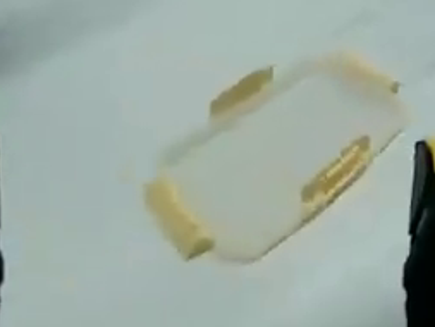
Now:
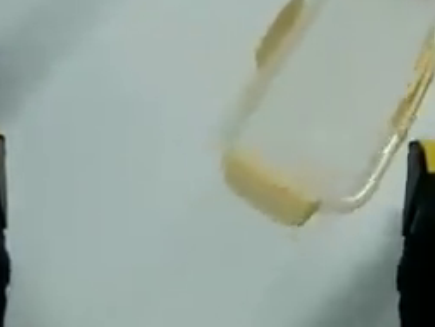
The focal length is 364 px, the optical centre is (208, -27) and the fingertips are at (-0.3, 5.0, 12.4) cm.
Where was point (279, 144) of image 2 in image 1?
[202, 186]
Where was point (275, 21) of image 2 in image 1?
[239, 82]
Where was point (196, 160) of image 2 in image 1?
[129, 175]
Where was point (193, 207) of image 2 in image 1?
[109, 211]
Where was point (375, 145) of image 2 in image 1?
[283, 215]
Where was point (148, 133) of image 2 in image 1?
[99, 141]
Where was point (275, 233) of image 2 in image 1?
[172, 258]
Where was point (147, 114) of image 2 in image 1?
[105, 125]
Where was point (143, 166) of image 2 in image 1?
[83, 165]
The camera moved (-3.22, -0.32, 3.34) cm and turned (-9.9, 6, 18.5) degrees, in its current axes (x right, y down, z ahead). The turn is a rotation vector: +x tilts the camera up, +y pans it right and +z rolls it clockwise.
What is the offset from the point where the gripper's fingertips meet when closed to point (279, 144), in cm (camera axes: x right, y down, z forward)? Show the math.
Match in image 1: (202, 186)
Lens distortion: significant, but it mostly cancels in the depth
Without the rotation = (202, 186) rotated by (9.9, -6, -18.5) degrees = (219, 107)
Parallax in x = 219 - 279 = -60 px
Pixels from centre = 219 - 208 = 11 px
Depth = (focal length · move right - pixels from centre · move ahead) / parallax = (364 · (-3.22) - 11 · 3.34) / (-60) = (-1172.08 - 36.74) / (-60) = -1208.82 / (-60) = 20.1 cm
Right of the camera ≈ 4.3 cm
Down from the camera ≈ 10.4 cm
From the fingertips = (right, down, depth) - fingertips = (4.3, 10.4, 20.1) - (-0.3, 5.0, 12.4) = (4.6, 5.4, 7.7) cm
Would closing now pinch that exact spot? no
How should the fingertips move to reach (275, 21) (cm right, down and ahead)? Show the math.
Match in image 1: (239, 82)
Lens distortion: small
Without the rotation = (239, 82) rotated by (9.9, -6, -18.5) degrees = (223, 8)
Parallax in x = 223 - 275 = -52 px
Pixels from centre = 223 - 208 = 15 px
Depth = (focal length · move right - pixels from centre · move ahead) / parallax = (364 · (-3.22) - 15 · 3.34) / (-52) = (-1172.08 - 50.1) / (-52) = -1222.18 / (-52) = 23.5 cm
Right of the camera = (x - centre x) · depth / focal length = (275 - 208) · 23.5 / 364 = 4.3 cm
Down from the camera = (y - centre y) · depth / focal length = (21 - (-27)) · 23.5 / 364 = 3.1 cm
From the fingertips = (right, down, depth) - fingertips = (4.3, 3.1, 23.5) - (-0.3, 5.0, 12.4) = (4.6, -1.9, 11.1) cm
Would closing now pinch that exact spot? no
